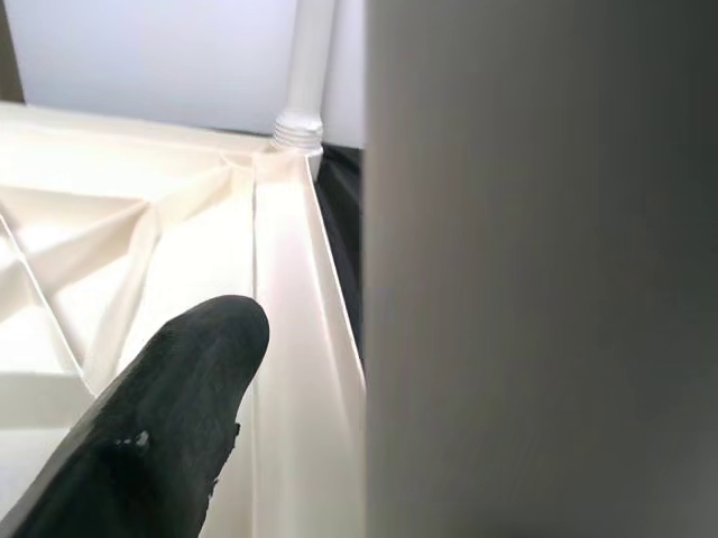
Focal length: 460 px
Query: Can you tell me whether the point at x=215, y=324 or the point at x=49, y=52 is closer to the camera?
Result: point at x=215, y=324
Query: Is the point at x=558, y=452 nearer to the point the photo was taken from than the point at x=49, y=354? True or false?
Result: True
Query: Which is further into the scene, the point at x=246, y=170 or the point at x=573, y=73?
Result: point at x=246, y=170
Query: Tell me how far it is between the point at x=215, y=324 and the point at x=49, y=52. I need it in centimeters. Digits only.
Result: 51.6
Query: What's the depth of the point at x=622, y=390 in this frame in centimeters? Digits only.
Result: 6.8
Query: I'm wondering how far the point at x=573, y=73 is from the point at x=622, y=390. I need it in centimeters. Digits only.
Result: 4.8
